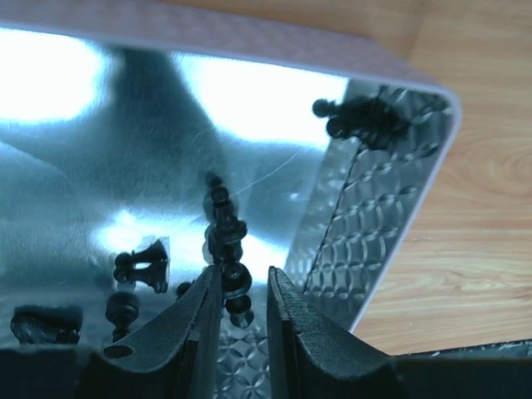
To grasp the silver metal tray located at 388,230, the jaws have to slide right.
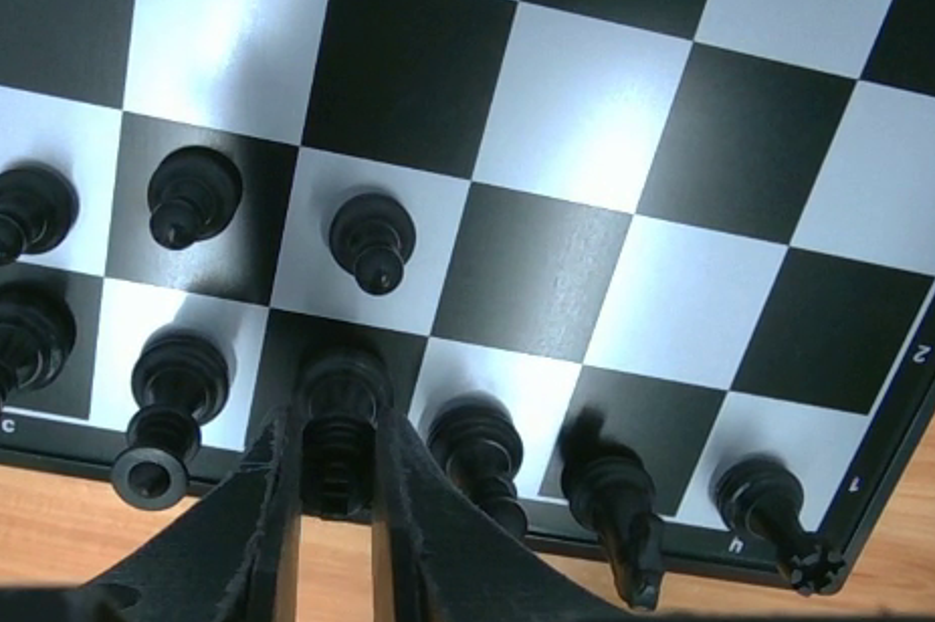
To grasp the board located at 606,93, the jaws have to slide right.
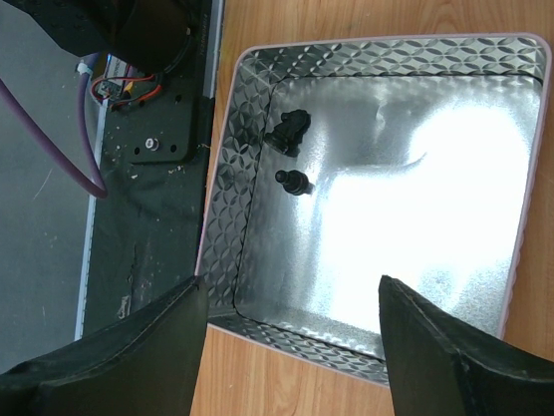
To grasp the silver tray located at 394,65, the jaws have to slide right.
